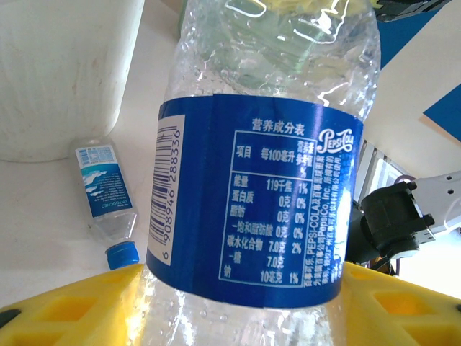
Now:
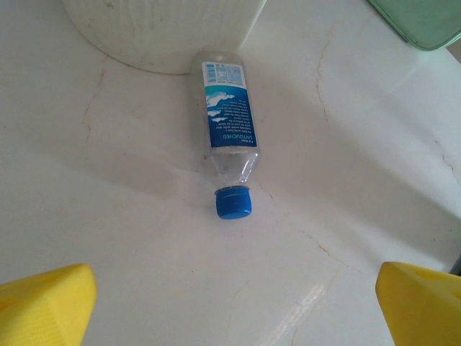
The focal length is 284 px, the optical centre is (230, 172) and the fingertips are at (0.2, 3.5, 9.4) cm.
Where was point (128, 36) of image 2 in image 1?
[2, 140]
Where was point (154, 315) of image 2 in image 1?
out of view
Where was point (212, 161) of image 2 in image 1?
[97, 227]
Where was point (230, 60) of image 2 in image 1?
[101, 143]
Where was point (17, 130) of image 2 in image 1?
out of view
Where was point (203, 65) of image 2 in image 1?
[77, 152]
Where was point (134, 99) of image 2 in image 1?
[18, 189]
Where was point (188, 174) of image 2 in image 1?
[81, 243]
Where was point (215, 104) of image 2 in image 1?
[91, 182]
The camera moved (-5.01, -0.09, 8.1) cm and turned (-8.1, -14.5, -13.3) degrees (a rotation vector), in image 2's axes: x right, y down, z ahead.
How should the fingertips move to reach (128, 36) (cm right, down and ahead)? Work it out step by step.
Same point in image 1: (2, 140)
Lens distortion: small
Without the rotation = (2, 140) rotated by (8.1, 14.5, 13.3) degrees = (112, 68)
Parallax in y = 68 - 36 = 32 px
Pixels from centre = 68 - 172 = -104 px
Depth = (focal length * move down - pixels from centre * move ahead) / parallax = (284 * (-0.09) - (-104) * 8.1) / 32 = (-25.56 - (-842.4)) / 32 = 816.84 / 32 = 25.5 cm
Right of the camera ~ -9.3 cm
Down from the camera ~ -12.3 cm
From the fingertips = (right, down, depth) - fingertips = (-9.3, -12.3, 25.5) - (0.2, 3.5, 9.4) = (-9.5, -15.8, 16.1) cm
Would closing now pinch that exact spot? no
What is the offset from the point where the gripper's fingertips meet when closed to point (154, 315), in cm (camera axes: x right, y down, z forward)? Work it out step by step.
Same point in image 1: out of view, so can't triangulate
Depth ~ 22.7 cm
Right of the camera = (x - centre x) * depth / focal length = (154 - 230) * 22.7 / 284 = -6.1 cm
Down from the camera = (y - centre y) * depth / focal length = (315 - 172) * 22.7 / 284 = 11.4 cm
From the fingertips = (right, down, depth) - fingertips = (-6.1, 11.4, 22.7) - (0.2, 3.5, 9.4) = (-6.3, 7.9, 13.3) cm
Would closing now pinch that exact spot? no
